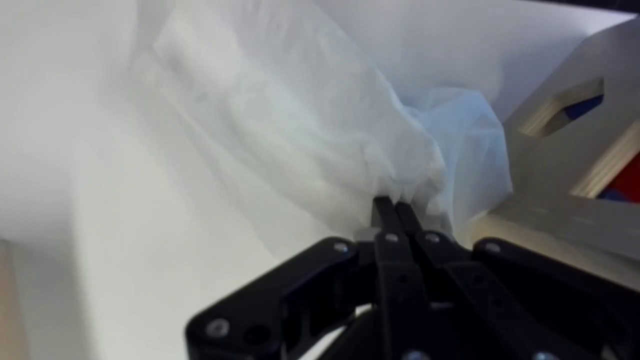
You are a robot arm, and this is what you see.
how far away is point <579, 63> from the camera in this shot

Roughly 20.8 centimetres from the viewpoint.

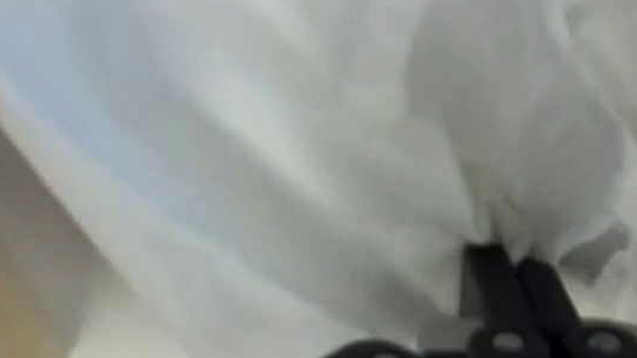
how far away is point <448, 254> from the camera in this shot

Roughly 16.2 centimetres from the viewpoint.

